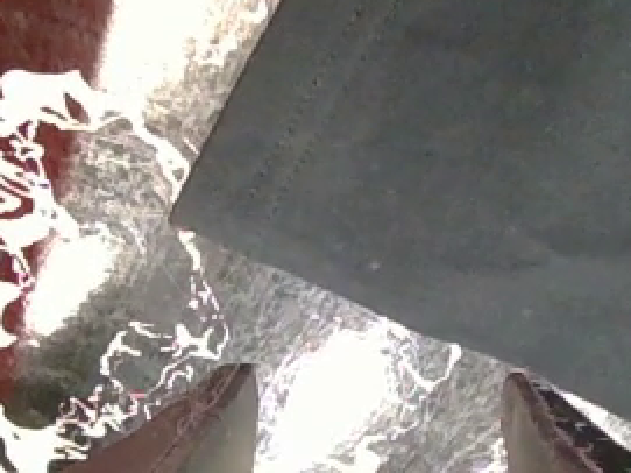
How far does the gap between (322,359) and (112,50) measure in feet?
0.294

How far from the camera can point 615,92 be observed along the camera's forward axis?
0.177m

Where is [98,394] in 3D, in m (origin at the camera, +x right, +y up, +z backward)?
(-0.058, -0.043, -0.247)

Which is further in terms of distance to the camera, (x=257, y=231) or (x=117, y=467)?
(x=257, y=231)

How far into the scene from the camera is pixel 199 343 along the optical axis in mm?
231

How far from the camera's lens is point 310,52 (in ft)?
0.600

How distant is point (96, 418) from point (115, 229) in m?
0.065

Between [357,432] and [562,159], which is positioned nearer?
[562,159]

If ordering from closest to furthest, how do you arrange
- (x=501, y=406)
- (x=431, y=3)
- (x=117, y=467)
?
(x=117, y=467) < (x=431, y=3) < (x=501, y=406)

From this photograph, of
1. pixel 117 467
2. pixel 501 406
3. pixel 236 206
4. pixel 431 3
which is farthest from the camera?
pixel 501 406

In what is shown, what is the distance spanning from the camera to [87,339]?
236 mm

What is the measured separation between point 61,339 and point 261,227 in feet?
0.219

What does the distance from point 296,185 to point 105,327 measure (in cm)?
6.8

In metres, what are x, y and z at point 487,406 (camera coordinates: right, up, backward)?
(0.044, -0.044, -0.229)

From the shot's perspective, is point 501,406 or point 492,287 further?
point 501,406

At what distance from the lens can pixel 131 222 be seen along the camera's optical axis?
21.3 centimetres

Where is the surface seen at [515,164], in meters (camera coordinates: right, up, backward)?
(0.042, 0.015, -0.189)

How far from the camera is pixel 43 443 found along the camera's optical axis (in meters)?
0.262

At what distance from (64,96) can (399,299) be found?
86 millimetres

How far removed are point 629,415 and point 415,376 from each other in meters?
0.055

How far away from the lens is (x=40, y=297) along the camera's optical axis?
0.230 m

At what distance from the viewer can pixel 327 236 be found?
0.678ft

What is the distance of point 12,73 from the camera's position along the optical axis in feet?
0.643
